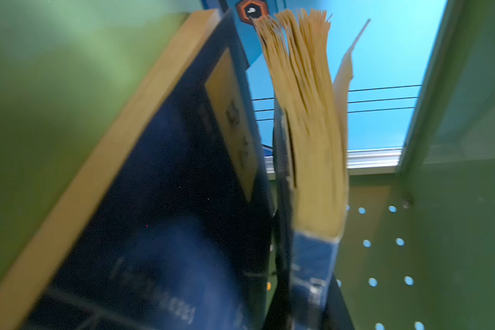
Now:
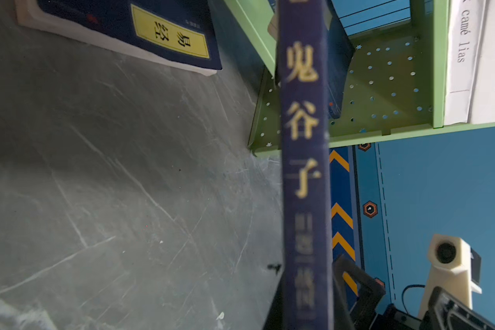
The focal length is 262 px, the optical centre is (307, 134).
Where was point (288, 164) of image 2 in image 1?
moved
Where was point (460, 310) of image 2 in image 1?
moved
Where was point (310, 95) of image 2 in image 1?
moved
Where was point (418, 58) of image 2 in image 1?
[419, 243]
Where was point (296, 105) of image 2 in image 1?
moved
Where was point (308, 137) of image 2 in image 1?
moved
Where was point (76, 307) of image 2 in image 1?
out of view
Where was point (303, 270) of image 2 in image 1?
moved
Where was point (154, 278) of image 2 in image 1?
out of view
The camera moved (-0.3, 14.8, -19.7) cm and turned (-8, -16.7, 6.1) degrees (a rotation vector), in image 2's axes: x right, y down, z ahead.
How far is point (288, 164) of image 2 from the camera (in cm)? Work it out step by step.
Same point in image 1: it moved, so can't triangulate
Depth ≈ 5.3 cm
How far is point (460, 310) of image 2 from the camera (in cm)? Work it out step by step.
Same point in image 1: it moved, so can't triangulate
Depth ≈ 17.7 cm
